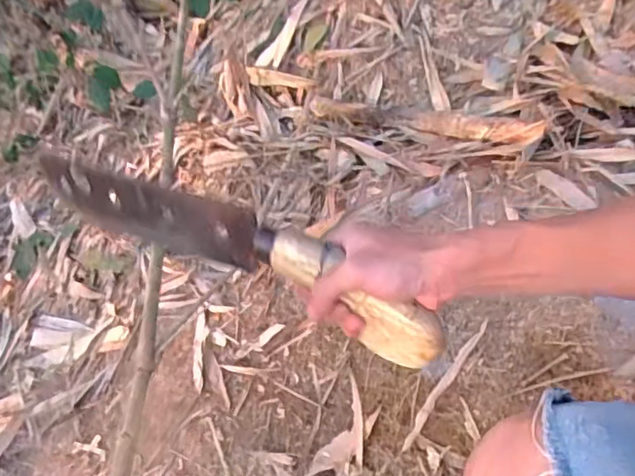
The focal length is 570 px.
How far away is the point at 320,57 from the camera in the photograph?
1.344 metres

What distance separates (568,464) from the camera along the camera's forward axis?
290 millimetres

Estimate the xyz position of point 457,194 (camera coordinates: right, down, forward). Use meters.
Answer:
(0.215, -0.067, 0.883)

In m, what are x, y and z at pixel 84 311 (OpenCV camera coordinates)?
(-0.536, 0.170, 1.320)

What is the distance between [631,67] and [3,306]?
1580 millimetres

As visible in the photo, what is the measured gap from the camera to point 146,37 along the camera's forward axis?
198.3 cm

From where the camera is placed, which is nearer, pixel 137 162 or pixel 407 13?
pixel 407 13

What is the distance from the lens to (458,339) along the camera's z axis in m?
0.743

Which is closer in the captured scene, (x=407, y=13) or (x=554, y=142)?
(x=554, y=142)

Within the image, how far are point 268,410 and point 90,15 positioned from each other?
5.672ft

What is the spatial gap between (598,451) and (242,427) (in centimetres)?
69.7

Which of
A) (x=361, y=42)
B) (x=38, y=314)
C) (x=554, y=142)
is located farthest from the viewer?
(x=38, y=314)

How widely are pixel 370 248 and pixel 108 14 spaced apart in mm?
1943

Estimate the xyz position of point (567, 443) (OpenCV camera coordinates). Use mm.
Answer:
(131, 108, 299)

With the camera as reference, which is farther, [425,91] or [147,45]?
[147,45]

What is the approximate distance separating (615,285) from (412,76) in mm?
865

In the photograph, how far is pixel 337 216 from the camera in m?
1.057

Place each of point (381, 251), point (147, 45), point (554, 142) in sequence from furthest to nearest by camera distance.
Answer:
point (147, 45)
point (554, 142)
point (381, 251)

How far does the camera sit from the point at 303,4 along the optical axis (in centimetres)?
151.4

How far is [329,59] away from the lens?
131.6 cm

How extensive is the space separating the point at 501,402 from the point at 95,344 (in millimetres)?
913

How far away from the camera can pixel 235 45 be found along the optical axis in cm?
154.8

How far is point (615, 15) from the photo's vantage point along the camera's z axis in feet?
3.564
